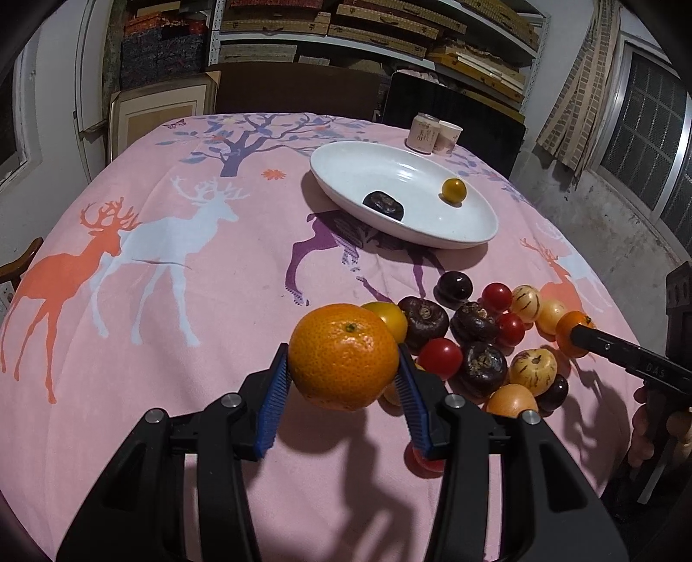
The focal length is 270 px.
If a loop walks image rows from top to bottom, which of the dark fruit at (380,202) or the orange fruit at (342,352) does it hit first?
(A) the orange fruit
(B) the dark fruit
Answer: (B)
Would an on-camera flash light the dark fruit at (380,202) more strongly than the orange fruit at (342,352)?
(A) no
(B) yes
Answer: (A)
